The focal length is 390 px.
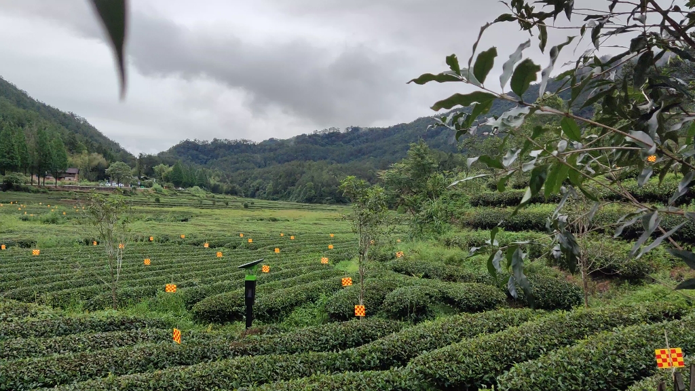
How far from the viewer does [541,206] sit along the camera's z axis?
45.1ft

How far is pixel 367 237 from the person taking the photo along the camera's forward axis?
7.54 metres

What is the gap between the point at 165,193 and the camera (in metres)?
56.5

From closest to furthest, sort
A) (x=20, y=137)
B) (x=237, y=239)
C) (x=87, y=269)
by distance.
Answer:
(x=87, y=269) < (x=237, y=239) < (x=20, y=137)

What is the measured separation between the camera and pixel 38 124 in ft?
8.19

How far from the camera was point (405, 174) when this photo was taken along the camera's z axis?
21.2 meters

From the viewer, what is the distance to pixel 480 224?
45.8ft

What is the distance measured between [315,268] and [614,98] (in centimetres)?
1168

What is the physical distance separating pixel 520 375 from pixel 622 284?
6146mm

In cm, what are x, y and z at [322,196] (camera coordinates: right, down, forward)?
(-439, 18, 6806)

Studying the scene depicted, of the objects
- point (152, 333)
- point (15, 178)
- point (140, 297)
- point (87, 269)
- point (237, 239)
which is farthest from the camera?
point (15, 178)

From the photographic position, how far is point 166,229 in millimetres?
24344

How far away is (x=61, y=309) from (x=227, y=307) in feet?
11.9

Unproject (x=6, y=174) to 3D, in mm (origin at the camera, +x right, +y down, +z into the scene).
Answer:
(-32936, -1999, 38094)

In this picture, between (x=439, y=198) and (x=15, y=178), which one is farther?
(x=15, y=178)

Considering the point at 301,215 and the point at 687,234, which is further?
the point at 301,215

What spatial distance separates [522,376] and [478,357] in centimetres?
67

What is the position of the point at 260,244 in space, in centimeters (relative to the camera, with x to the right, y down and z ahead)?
(-425, 240, 1920)

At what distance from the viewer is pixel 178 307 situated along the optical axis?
8875 mm

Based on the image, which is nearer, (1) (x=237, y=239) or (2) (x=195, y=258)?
(2) (x=195, y=258)

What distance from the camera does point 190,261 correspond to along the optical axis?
14000 mm

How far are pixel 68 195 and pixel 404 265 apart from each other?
40871mm

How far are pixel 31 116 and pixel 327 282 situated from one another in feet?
27.8
